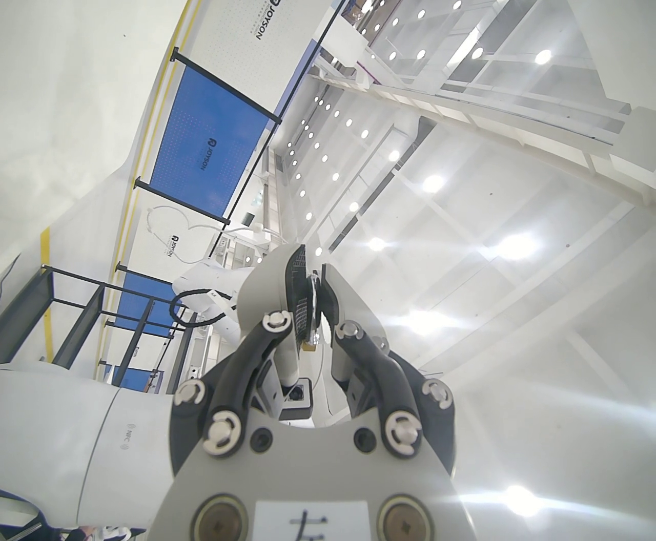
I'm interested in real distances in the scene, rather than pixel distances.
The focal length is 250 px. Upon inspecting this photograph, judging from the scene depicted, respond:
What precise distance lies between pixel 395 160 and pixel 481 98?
10.536 feet

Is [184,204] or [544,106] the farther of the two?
[544,106]

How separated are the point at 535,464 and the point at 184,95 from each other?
26.519 ft

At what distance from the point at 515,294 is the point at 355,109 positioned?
1112.0 cm

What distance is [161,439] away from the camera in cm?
39.9

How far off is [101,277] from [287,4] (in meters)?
3.94

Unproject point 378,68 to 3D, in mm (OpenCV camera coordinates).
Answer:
(2464, -8427, 9819)

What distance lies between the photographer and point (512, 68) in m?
6.46

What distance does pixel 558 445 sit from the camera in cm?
411.7

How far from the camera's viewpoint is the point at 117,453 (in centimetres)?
35.1

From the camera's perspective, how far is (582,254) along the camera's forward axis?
4611 millimetres

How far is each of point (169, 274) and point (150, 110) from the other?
8.338 feet

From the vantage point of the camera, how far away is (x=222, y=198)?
331.3cm

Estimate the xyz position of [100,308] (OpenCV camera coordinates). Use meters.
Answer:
(-1.835, 0.312, 1.971)

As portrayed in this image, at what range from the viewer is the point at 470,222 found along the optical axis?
21.391 feet

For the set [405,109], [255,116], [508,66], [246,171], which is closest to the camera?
[255,116]

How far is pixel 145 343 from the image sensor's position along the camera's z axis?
5480 millimetres

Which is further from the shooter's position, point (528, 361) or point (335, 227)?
point (335, 227)

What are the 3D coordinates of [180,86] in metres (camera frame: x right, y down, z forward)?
(-1.435, -1.906, 2.417)

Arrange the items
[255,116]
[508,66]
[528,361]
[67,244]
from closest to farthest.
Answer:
1. [67,244]
2. [255,116]
3. [528,361]
4. [508,66]

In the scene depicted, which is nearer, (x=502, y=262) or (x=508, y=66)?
(x=502, y=262)

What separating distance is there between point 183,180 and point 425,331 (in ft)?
21.34

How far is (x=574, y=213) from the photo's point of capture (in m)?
4.83
